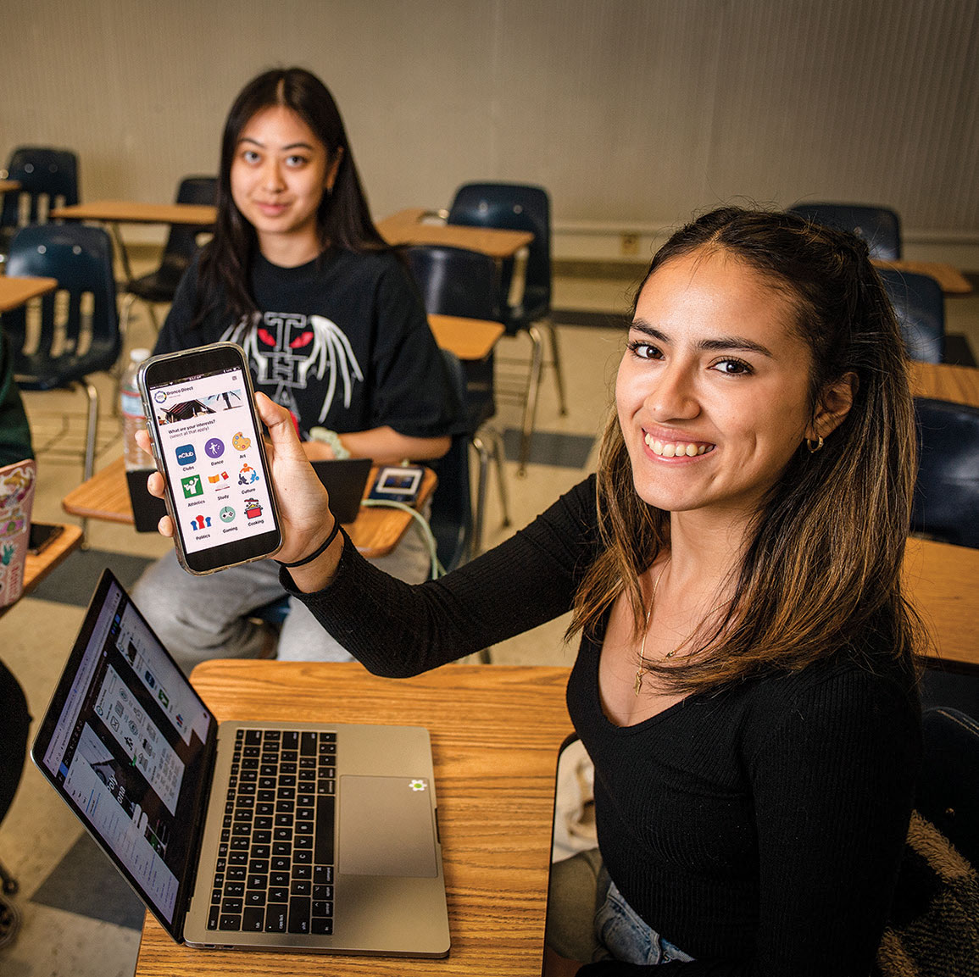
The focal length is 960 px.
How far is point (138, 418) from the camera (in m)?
1.872
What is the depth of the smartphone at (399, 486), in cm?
180.9
